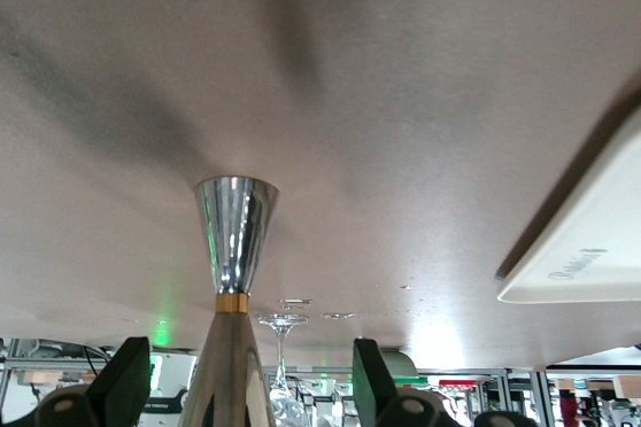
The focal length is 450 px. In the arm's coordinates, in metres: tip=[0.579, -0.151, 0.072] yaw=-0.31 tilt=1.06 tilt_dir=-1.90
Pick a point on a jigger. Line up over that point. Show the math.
Jigger: pixel (234, 303)
Spot straight below the gripper: (250, 365)
Offset right in the picture ≈ -0.008 m
Offset up in the picture ≈ -0.014 m (as if seen from straight overhead; perspective puts the point's pixel above the landing spot)
Picture right, in the arm's axes = (cos(yaw), sin(yaw)) = (cos(-0.31), sin(-0.31)) = (0.952, -0.305)
Picture up, in the arm's axes = (-sin(yaw), cos(yaw)) = (0.305, 0.952)
Move = offset right × picture right + offset up × picture up = -0.008 × (0.952, -0.305) + (-0.014) × (0.305, 0.952) = (-0.012, -0.011) m
Goal = tip + move = (0.579, -0.151) + (-0.012, -0.011) = (0.567, -0.162) m
Length of the move = √((-0.012)² + (-0.011)²) = 0.016 m
Lined up already (within 0.02 m)? 0.016 < 0.02, so yes
